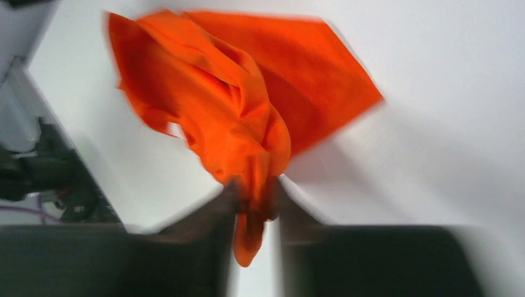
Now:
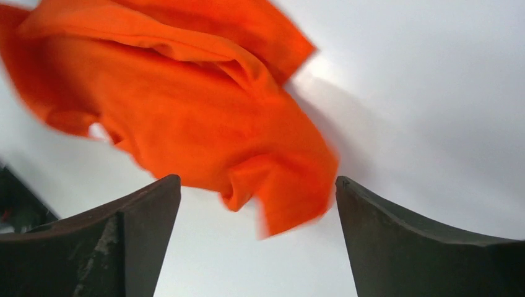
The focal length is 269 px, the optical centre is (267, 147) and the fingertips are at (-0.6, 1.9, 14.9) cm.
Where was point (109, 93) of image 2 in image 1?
[189, 103]
